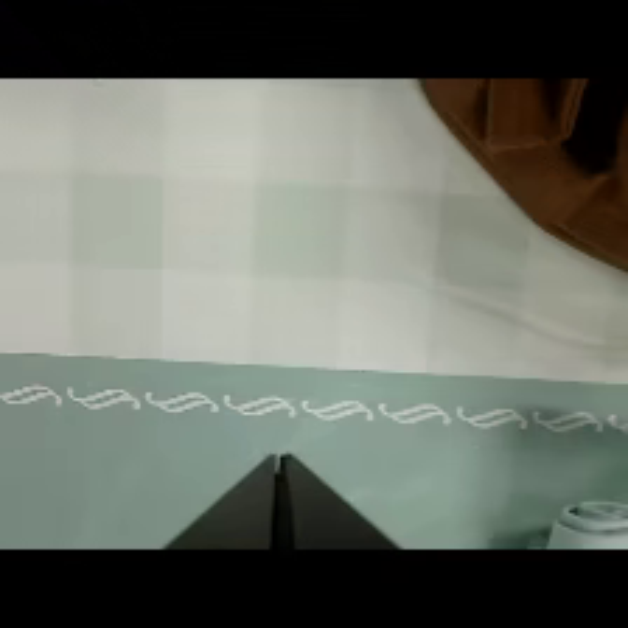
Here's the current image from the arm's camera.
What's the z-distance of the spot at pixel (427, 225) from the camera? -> The distance between the lens and the spot at pixel (427, 225) is 29.3 centimeters.
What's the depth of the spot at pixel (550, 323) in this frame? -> The depth at the spot at pixel (550, 323) is 29.9 centimeters.
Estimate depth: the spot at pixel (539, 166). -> Measured from the camera, the spot at pixel (539, 166) is 27.4 centimeters away.
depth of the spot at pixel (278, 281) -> From the look of it, the spot at pixel (278, 281) is 29.5 centimeters from the camera.
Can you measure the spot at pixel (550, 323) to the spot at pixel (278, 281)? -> The actual distance between the spot at pixel (550, 323) and the spot at pixel (278, 281) is close to 12.8 centimeters.
